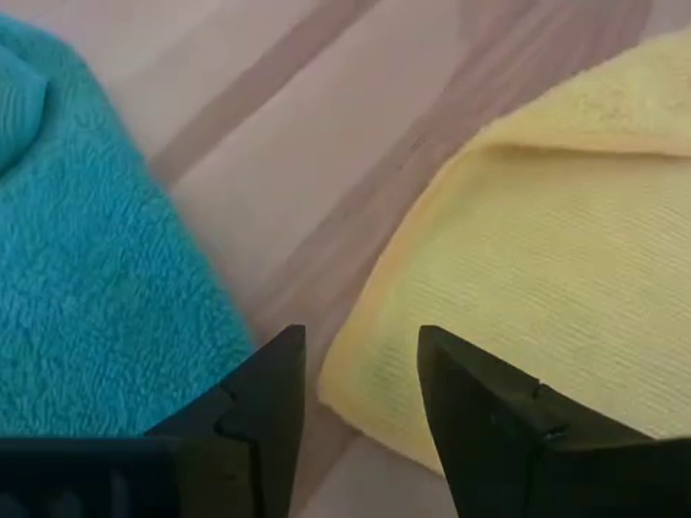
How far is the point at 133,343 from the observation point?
0.12 meters

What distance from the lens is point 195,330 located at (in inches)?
4.53

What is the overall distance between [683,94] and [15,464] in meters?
0.20

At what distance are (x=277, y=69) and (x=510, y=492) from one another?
0.477 ft

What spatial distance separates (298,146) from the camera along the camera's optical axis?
0.494 feet

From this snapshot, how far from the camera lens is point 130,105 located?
0.15 metres

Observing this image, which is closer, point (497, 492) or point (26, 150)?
point (497, 492)

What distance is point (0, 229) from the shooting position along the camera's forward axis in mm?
124

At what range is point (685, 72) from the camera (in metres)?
0.17

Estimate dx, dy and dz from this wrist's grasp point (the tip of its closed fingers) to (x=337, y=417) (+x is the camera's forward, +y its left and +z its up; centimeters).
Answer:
(1.0, 0.7, -2.2)

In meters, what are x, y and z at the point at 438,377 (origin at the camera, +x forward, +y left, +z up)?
(0.092, -0.018, -0.023)

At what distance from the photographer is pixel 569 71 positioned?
0.17 metres

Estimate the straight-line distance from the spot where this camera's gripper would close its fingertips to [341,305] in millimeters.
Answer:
23

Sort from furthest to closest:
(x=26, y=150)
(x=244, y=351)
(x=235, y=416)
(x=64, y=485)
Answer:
(x=26, y=150) > (x=244, y=351) > (x=235, y=416) > (x=64, y=485)

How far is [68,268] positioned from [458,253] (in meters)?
0.11

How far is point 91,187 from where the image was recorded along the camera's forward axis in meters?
0.13

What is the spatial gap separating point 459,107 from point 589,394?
0.321 feet

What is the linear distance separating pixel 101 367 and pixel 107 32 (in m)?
0.12

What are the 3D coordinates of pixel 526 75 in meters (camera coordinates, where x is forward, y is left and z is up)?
(0.169, -0.064, 0.065)

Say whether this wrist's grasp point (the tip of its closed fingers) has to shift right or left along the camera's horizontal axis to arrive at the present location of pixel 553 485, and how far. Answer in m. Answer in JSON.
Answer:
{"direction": "right", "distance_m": 0.020}

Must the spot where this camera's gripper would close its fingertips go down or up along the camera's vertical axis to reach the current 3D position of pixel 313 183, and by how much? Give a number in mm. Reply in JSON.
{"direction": "up", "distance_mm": 42}

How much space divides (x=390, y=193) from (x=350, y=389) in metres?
0.06

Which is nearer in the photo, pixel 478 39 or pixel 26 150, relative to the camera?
pixel 26 150

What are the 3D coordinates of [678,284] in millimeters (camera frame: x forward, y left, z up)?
(141, -97, -7)

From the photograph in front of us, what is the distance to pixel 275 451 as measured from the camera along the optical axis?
7.0 centimetres

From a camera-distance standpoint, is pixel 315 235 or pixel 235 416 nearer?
pixel 235 416

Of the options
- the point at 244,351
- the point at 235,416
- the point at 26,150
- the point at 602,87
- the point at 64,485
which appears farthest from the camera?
the point at 602,87
